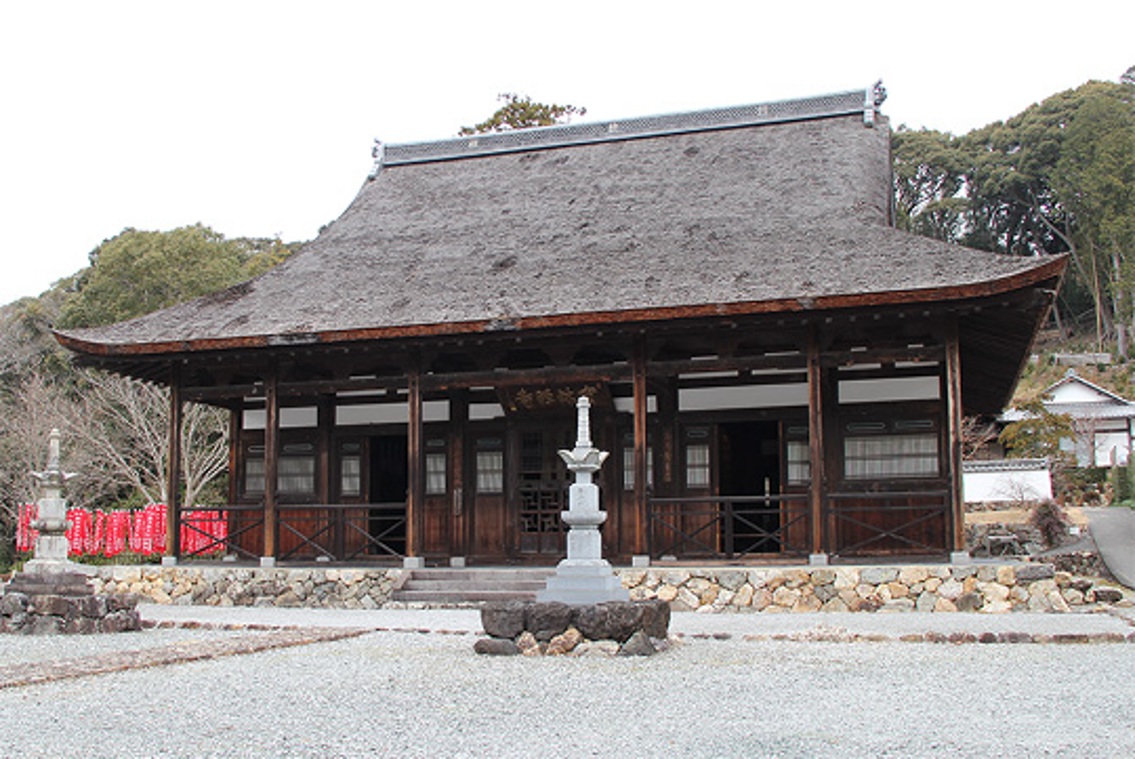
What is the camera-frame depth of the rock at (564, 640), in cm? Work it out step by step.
Edge pixels: (545, 654), (581, 634)
Real span across the line of sight ~ 32.1 cm
Span in pixels = sqrt((581 - 545)**2 + (654 - 634)**2) = 41 px
Focal length ~ 1100 px
Depth = focal length * real span / span in pixels = 1100 * 32.1 / 41 = 861.2 cm
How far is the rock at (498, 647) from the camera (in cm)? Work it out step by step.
Edge pixels: (472, 646), (519, 650)
Real span across the line of sight ~ 36.6 cm
Span in pixels = sqrt((519 - 472)**2 + (650 - 646)**2) = 47 px
Depth = focal length * real span / span in pixels = 1100 * 36.6 / 47 = 856.6 cm
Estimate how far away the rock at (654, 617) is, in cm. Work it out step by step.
Edge pixels: (657, 599), (657, 639)
Real span across the line of sight ~ 32.3 cm
Span in pixels = 639 - 599 = 40 px
Depth = focal length * real span / span in pixels = 1100 * 32.3 / 40 = 888.2 cm
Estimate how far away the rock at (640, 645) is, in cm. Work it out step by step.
Edge pixels: (619, 650), (657, 650)
Real span across the line of sight ~ 29.3 cm
Span in pixels = 657 - 619 = 38 px
Depth = focal length * real span / span in pixels = 1100 * 29.3 / 38 = 848.2 cm
